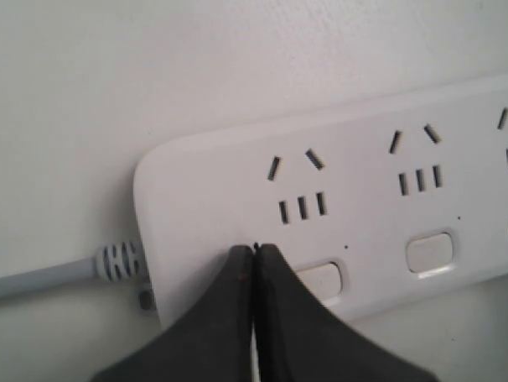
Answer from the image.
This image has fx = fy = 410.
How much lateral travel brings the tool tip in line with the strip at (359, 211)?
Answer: 3.4cm to the right
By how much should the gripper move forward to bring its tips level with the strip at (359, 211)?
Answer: 2.2cm
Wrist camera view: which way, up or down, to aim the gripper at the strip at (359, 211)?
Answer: up
